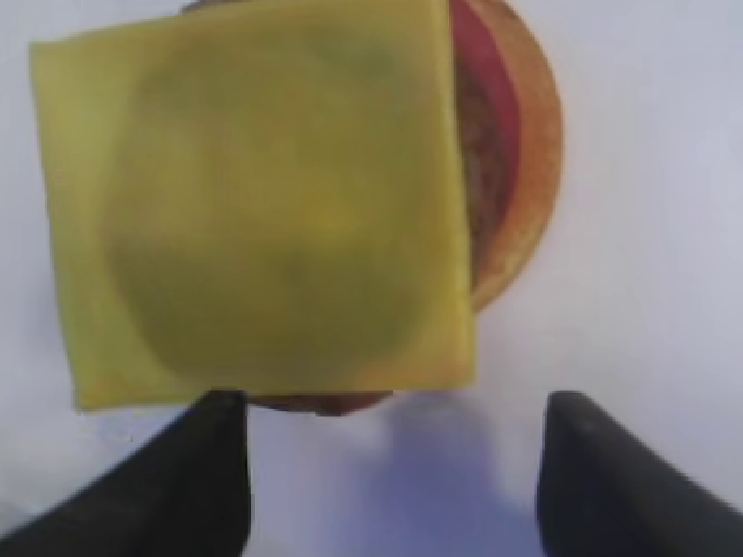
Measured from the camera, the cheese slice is 16.4 cm away.
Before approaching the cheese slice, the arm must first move 2.9 cm to the left and 3.3 cm up.
